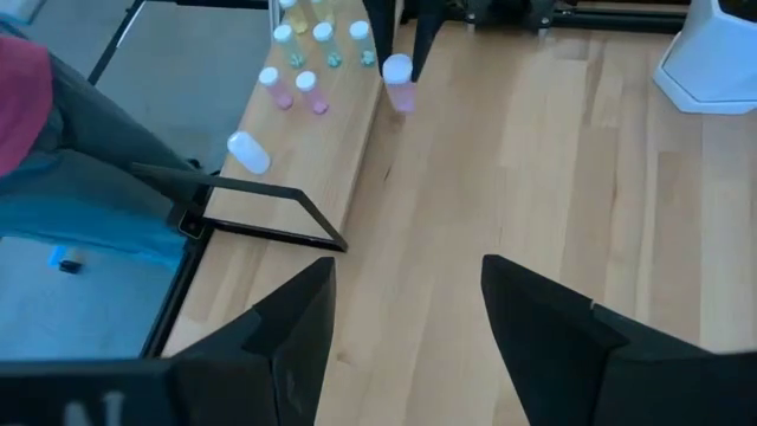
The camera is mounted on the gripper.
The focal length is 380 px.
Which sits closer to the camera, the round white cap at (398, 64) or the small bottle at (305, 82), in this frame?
round white cap

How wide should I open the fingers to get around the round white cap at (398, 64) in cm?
2.6

